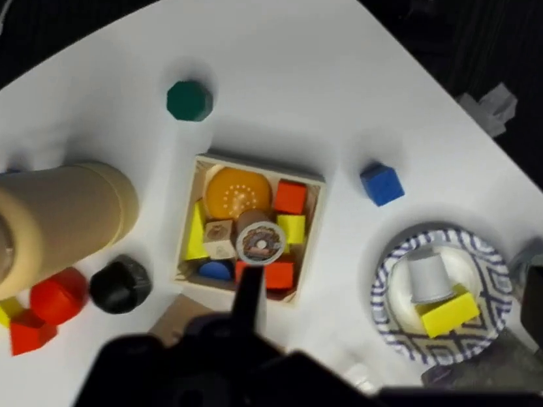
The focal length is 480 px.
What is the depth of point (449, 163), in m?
0.523
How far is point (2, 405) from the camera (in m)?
0.577
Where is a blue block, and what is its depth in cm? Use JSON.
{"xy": [380, 182], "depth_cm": 46.2}
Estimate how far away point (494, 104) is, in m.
1.281
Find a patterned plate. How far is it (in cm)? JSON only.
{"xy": [453, 347], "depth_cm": 52.9}
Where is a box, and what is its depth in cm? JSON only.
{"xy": [209, 163], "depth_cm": 48.9}
